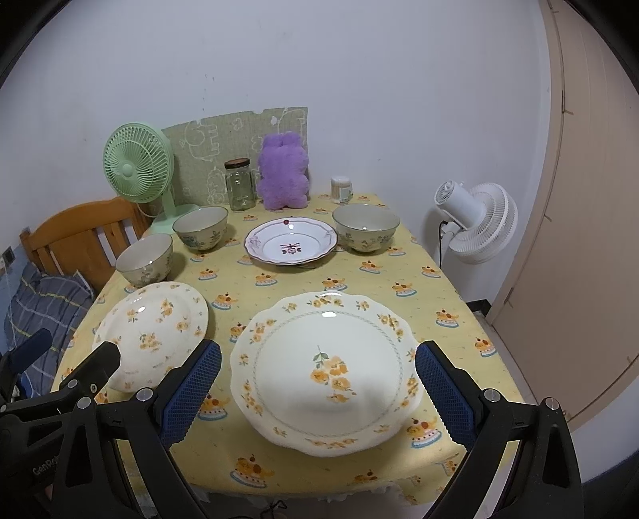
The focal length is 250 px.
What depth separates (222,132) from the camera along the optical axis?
0.595 m

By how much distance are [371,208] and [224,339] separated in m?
0.374

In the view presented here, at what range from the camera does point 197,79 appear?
1.561 ft

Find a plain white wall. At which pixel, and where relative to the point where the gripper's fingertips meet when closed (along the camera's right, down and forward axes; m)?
(360,80), offset (0.121, -0.595, 0.414)

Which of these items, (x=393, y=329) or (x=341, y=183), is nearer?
(x=393, y=329)

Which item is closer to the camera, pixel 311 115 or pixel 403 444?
pixel 403 444

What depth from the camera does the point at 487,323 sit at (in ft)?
3.890

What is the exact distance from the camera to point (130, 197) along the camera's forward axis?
1.541 ft

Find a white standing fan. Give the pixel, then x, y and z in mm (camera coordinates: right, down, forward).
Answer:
(479, 223), at (496, -152, 624)

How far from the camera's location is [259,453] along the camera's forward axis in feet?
0.632

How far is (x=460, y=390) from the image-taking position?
0.070 metres

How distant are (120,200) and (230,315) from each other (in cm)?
67.1

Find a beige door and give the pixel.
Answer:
[579, 240]

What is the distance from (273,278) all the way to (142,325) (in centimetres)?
24.0

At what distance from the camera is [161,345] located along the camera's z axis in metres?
0.290

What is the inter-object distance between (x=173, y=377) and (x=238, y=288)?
1.074 ft

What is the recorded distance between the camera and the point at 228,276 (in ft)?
1.392

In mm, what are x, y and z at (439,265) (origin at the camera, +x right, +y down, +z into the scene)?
(416, -27, 773)

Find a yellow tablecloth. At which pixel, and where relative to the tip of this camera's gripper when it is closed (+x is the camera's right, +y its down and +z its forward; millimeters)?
(320, 276), offset (3, -32, 291)

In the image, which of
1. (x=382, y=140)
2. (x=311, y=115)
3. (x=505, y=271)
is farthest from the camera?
(x=505, y=271)

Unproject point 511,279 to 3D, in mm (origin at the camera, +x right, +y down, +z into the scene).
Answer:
(1011, 32, 994)
